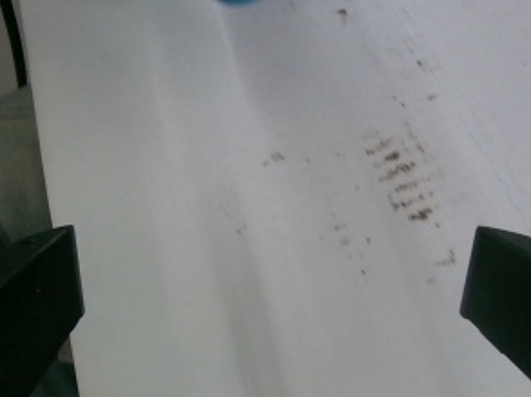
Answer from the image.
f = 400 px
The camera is 25 centimetres above the table.
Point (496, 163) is 0 centimetres above the table.
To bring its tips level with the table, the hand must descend 14 centimetres.
